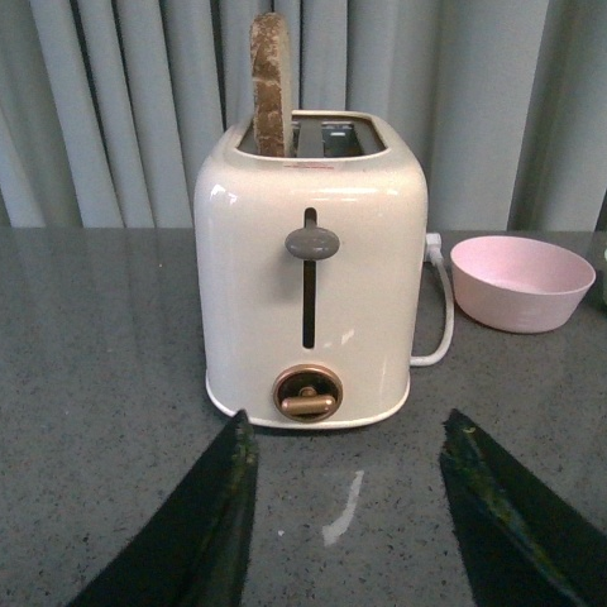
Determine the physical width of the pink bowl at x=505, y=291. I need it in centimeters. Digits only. 10.7
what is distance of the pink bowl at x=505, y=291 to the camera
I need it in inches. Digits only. 15.3
